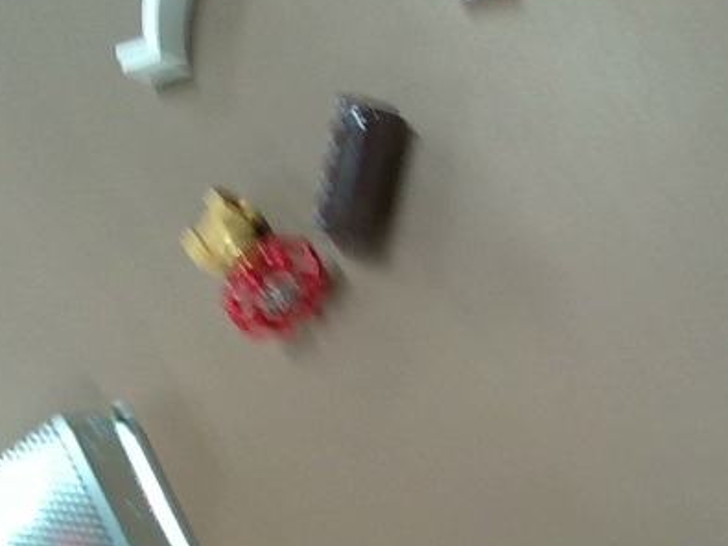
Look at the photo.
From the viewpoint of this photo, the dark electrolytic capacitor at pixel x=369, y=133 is 31.5 cm away.
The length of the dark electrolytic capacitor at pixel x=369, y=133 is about 6.6 cm.
